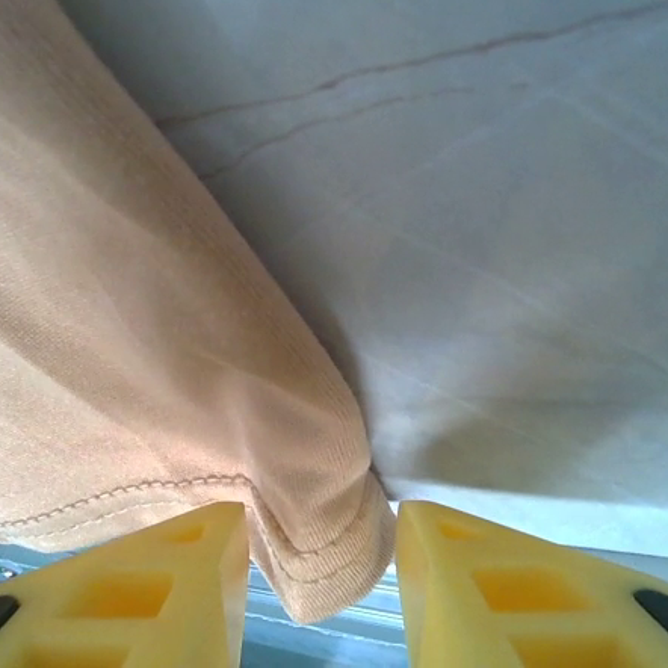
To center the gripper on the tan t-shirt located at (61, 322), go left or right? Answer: Left, judging by the image.
